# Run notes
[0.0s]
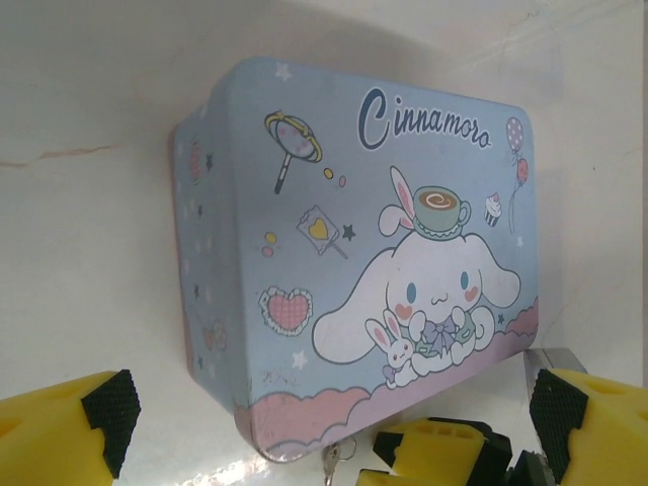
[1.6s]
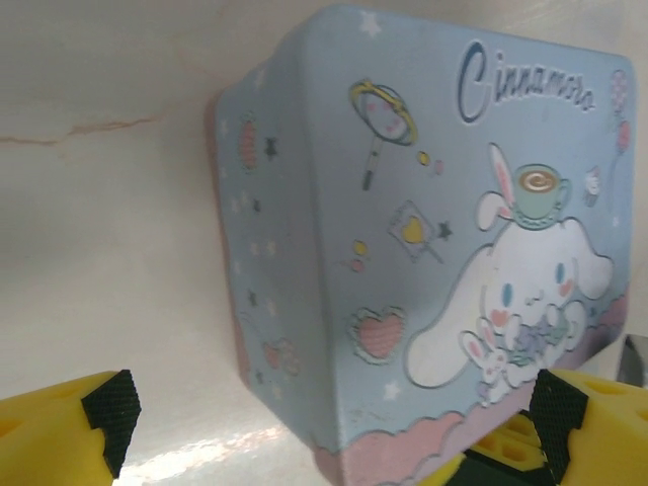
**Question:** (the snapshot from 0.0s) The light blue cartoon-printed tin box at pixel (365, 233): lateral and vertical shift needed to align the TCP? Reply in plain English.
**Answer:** Lining the jaws up with the light blue cartoon-printed tin box at pixel (365, 233) requires a translation of 0.013m to the right and 0.012m up.

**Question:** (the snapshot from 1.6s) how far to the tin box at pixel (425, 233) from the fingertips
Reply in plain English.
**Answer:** The distance from the fingertips to the tin box at pixel (425, 233) is 0.048m.

